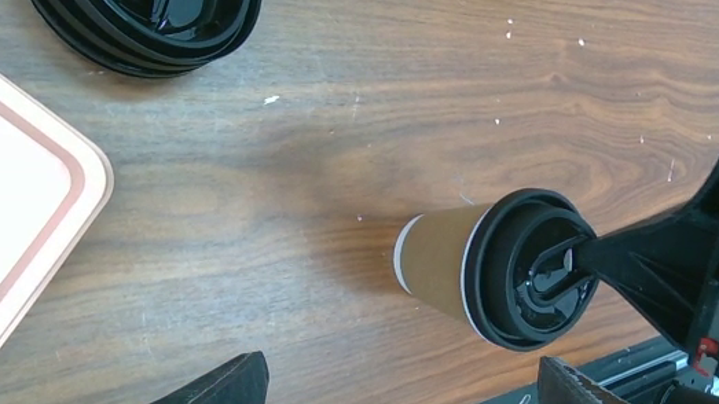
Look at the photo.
How far ahead, along the approach direction, is the pink tray at <22, 213> from the gripper fingers? Give it in cm. Reply in plain English.
The gripper's remaining advance to be level with the pink tray at <22, 213> is 9.3 centimetres.
Does aligning the hand with the pink tray at <22, 213> involve moving right? Answer yes or no.
no
